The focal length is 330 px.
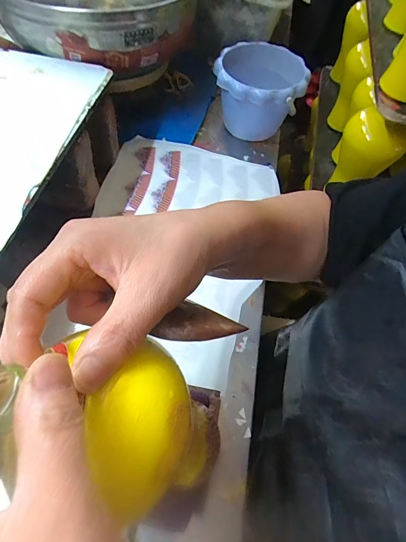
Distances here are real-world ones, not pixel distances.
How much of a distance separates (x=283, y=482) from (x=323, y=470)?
2.22 inches

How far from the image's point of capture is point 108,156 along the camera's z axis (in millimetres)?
511

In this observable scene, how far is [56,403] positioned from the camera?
0.124 meters

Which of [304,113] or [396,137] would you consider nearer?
[396,137]

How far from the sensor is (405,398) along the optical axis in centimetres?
20.3

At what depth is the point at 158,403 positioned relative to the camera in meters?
0.161

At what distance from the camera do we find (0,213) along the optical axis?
1.093ft

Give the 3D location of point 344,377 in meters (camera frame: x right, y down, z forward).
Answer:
(0.105, 0.079, 0.245)

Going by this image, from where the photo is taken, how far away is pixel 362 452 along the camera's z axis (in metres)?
0.218

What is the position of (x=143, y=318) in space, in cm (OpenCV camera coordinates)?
(-3.0, 2.4, 16.7)

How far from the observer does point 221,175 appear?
1.918 feet

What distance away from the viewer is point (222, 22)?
2.484ft

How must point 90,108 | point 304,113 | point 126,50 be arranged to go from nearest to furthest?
1. point 90,108
2. point 126,50
3. point 304,113

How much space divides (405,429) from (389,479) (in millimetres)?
32

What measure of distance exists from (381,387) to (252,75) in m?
0.635

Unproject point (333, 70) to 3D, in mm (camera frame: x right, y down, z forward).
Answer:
(398, -612, 1015)

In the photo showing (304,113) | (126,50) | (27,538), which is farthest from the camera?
(304,113)

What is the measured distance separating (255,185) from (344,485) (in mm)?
464

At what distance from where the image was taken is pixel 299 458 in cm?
26.5

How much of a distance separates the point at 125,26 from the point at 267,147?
1.026 feet

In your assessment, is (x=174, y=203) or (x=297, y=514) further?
(x=174, y=203)

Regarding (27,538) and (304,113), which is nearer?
(27,538)

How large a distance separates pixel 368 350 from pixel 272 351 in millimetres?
207
